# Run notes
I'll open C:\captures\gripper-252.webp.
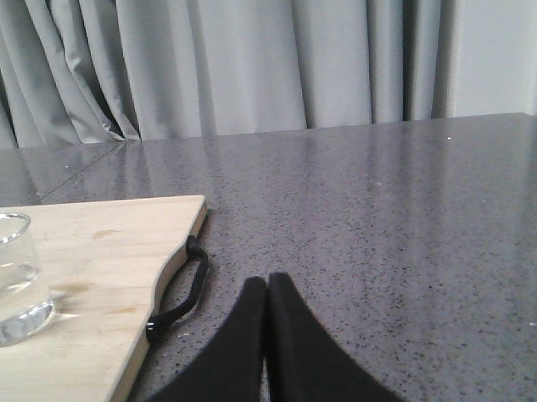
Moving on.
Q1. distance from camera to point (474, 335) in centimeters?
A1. 22.9 cm

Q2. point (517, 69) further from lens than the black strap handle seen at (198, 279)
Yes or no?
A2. Yes

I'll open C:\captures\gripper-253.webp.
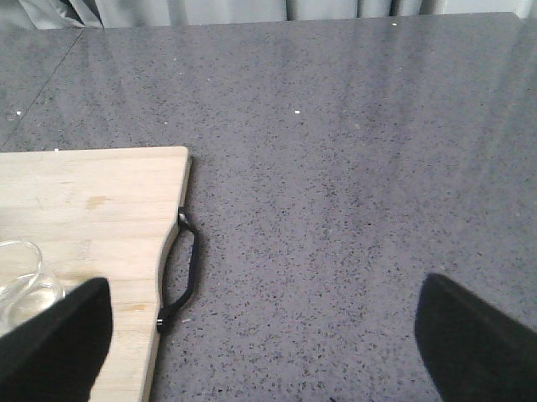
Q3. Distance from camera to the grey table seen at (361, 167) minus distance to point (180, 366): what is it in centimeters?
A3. 12.9 cm

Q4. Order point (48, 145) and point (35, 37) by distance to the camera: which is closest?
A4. Point (48, 145)

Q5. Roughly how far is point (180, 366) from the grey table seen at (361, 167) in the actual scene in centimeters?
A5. 24.6 cm

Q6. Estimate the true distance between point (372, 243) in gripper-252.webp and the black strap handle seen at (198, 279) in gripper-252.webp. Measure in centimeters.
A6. 14.0 cm

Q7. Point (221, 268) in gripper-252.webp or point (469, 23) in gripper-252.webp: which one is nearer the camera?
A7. Point (221, 268) in gripper-252.webp

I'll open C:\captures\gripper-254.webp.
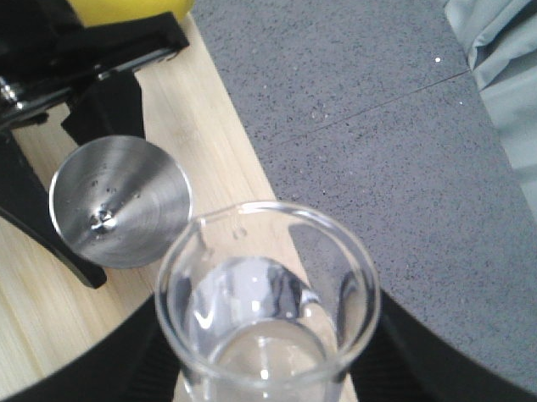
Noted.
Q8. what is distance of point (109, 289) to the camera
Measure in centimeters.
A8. 26.0 cm

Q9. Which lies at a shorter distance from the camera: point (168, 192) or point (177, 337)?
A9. Point (177, 337)

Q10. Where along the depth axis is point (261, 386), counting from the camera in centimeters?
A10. 7.6 cm

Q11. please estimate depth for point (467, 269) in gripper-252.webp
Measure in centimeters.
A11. 28.7 cm

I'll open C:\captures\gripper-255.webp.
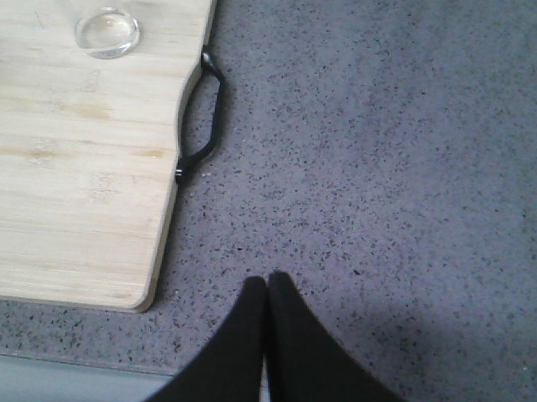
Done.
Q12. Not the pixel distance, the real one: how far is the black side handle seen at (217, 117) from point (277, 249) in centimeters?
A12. 10.0 cm

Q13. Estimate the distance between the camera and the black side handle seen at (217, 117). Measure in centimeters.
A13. 28.3 cm

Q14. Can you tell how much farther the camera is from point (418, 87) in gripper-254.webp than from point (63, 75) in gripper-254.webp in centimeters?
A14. 29.2 cm

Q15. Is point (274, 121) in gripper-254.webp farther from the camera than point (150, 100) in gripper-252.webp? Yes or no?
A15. No

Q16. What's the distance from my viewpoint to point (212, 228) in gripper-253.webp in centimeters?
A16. 36.8 cm

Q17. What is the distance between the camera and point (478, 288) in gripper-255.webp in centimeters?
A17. 24.7 cm

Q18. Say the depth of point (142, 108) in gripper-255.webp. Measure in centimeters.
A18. 27.7 cm

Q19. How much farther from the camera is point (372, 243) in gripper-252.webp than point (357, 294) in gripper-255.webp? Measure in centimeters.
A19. 8.7 cm

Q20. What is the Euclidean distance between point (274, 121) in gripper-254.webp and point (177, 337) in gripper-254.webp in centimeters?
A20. 28.6 cm

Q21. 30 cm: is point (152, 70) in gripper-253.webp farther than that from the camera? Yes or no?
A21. Yes

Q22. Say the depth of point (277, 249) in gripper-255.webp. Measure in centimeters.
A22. 25.4 cm

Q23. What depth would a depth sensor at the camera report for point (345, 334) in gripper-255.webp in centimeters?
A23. 23.4 cm

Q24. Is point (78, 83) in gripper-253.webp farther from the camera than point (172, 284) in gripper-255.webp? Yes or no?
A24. Yes

